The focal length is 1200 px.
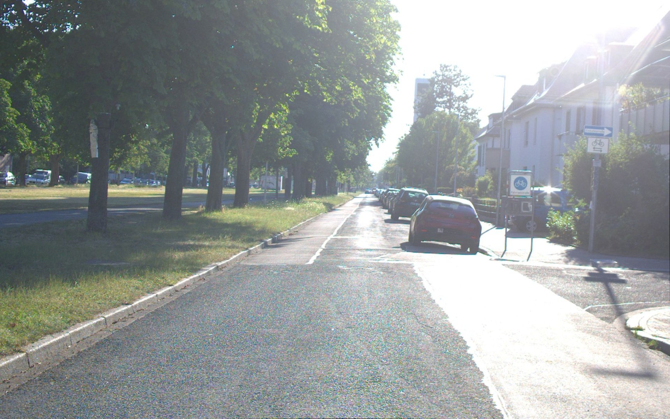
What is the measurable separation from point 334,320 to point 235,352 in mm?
2908

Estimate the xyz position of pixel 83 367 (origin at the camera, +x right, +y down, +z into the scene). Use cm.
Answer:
(-218, 140, 1043)

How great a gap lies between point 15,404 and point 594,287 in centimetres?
1406

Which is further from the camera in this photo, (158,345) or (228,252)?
(228,252)

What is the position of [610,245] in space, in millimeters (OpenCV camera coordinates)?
(7796, 1119, 33606)

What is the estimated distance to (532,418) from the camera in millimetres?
8394

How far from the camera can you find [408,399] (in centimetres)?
907

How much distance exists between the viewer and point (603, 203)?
39.4 metres

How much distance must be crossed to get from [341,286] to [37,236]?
8.76 m

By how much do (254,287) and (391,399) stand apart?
10.1 m

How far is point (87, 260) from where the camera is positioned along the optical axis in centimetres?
2062

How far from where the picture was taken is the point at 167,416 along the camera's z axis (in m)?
8.28

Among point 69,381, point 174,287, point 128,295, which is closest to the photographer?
point 69,381

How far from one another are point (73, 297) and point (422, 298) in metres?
5.14

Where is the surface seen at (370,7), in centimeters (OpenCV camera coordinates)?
(120, -625, 3804)

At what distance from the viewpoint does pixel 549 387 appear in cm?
985

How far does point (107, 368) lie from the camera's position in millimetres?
10290

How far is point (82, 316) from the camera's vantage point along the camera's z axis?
1274 cm

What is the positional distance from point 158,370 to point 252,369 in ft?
2.65

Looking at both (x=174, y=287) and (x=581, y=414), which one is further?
(x=174, y=287)

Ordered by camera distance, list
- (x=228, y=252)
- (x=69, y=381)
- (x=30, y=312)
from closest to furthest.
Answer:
(x=69, y=381)
(x=30, y=312)
(x=228, y=252)

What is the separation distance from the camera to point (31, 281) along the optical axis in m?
15.7

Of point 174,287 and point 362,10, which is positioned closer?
point 174,287
